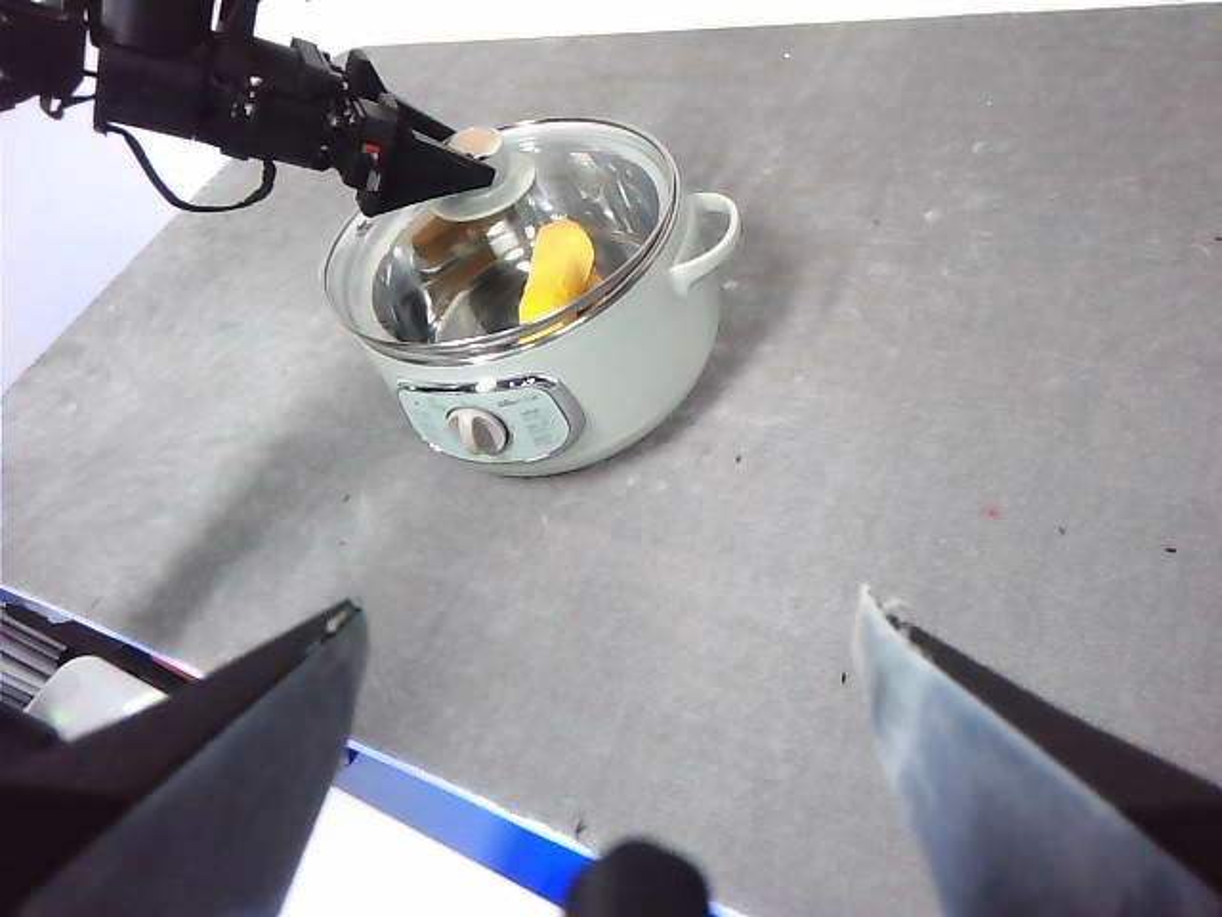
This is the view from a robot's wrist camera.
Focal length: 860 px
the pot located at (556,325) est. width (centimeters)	22.6
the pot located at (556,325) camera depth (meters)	0.486
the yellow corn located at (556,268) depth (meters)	0.604
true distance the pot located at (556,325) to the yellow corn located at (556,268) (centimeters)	13.2
